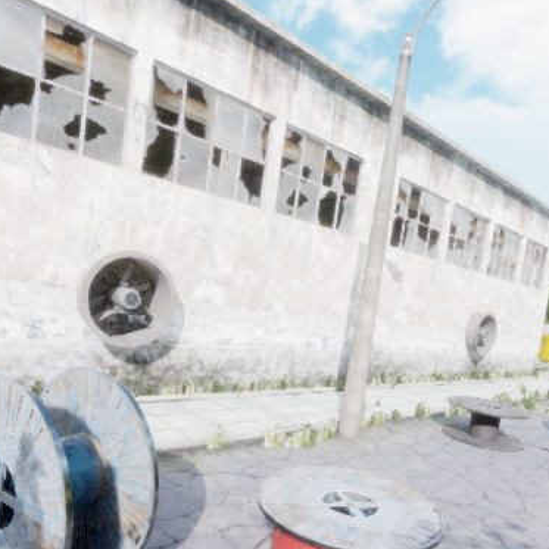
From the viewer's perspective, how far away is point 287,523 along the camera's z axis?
14.2ft

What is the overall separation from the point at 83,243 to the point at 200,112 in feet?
22.7

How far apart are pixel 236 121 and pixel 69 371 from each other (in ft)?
43.9

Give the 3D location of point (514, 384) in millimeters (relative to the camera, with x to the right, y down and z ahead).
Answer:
(12499, 5746, 23050)

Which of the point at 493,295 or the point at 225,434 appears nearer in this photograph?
the point at 225,434

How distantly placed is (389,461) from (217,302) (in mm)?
6510

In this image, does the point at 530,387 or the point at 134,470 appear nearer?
the point at 134,470

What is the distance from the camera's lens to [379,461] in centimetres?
897

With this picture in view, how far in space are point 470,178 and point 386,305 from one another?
7751 mm

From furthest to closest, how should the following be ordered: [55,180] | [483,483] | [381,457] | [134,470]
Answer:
[55,180]
[381,457]
[483,483]
[134,470]

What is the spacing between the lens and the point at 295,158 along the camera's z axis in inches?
738

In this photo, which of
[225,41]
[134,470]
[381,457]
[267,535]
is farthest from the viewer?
[225,41]

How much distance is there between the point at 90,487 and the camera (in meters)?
4.39

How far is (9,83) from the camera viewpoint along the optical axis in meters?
21.7

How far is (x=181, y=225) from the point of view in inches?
494

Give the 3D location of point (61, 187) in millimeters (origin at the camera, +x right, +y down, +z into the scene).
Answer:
(-4484, -1754, 10756)

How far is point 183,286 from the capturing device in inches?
498

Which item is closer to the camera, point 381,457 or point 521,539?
point 521,539

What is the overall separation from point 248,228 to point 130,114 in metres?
4.06

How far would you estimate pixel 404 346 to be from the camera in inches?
754

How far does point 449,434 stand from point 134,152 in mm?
10376

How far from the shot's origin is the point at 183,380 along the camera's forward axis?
12.7m

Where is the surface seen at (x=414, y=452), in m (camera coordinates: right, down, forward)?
(3.11, 3.96, 9.81)
